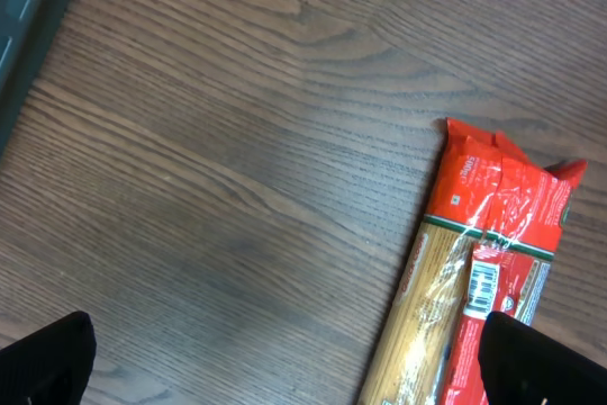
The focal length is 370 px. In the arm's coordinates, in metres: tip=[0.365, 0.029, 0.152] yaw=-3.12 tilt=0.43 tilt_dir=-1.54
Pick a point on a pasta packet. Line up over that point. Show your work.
Pasta packet: at (498, 204)
Going straight down, the gripper lands at: (280, 247)
Gap right in the image ≈ 0.129 m
Gap up in the image ≈ 0.032 m
Image right, in the arm's axes = (cos(yaw), sin(yaw)) = (cos(-3.12), sin(-3.12)) = (-1.000, -0.022)
Image up, in the arm's axes = (-sin(yaw), cos(yaw)) = (0.022, -1.000)
Move = gap right × image right + gap up × image up = 0.129 × (-1.000, -0.022) + 0.032 × (0.022, -1.000) = (-0.128, -0.035) m
Goal = tip + move = (0.365, 0.029) + (-0.128, -0.035) = (0.237, -0.006) m
Length of the move = √((-0.128)² + (-0.035)²) = 0.133 m
Lined up to begin with (within 0.02 m)? 0.133 ≥ 0.02, so no
